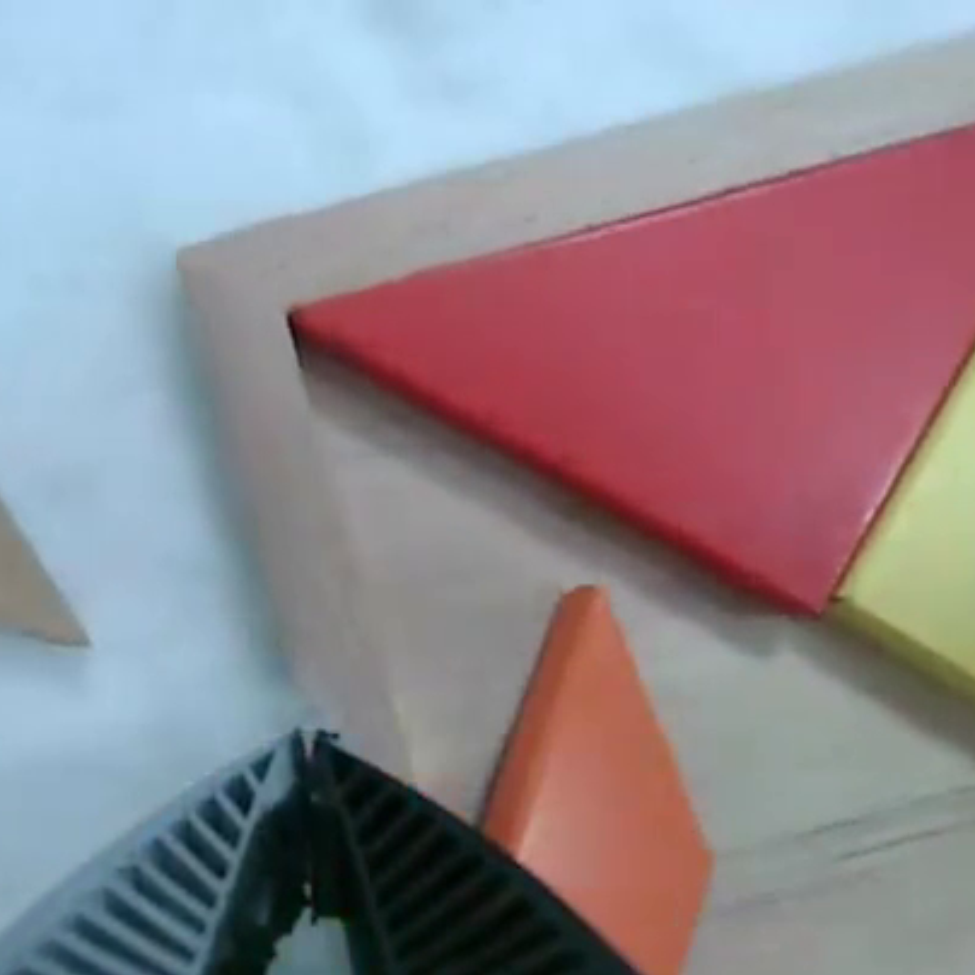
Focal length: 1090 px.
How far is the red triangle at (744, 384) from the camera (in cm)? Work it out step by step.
Physical size ≈ 4.8 cm
Edges: (696, 203), (804, 609)
Apparent size = sqrt((804 - 696)^2 + (609 - 203)^2) = 420 px
Distance from the camera = focal length * physical size / apparent size = 1090 * 4.8 / 420 = 12.5 cm
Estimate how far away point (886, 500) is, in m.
0.13
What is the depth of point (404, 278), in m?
0.12
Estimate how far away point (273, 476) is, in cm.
12.7
